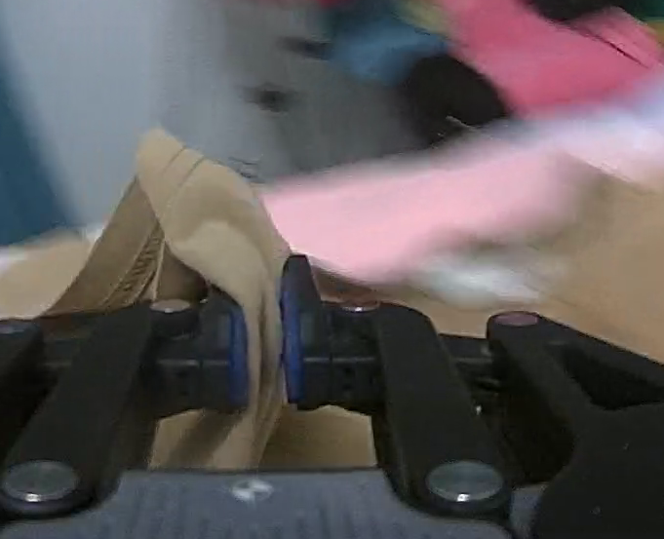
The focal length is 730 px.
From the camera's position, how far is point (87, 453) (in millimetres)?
65

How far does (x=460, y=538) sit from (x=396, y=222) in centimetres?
32.2

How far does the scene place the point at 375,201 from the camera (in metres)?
0.39

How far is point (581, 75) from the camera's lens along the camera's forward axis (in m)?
0.87

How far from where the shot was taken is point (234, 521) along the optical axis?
5.8 centimetres

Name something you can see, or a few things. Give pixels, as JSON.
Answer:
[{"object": "tan garment", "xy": [195, 238]}]

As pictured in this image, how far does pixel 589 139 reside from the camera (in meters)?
0.39

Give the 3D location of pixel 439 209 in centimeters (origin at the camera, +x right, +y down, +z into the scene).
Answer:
(5.6, -3.1, 37.8)

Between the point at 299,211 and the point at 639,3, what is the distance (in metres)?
0.76

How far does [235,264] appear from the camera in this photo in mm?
128

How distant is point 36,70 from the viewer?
1401 millimetres

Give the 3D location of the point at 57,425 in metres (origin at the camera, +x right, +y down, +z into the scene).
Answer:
(-0.027, 0.017, 0.069)

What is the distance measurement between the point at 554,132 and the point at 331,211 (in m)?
0.14

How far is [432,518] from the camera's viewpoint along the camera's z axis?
0.197 ft
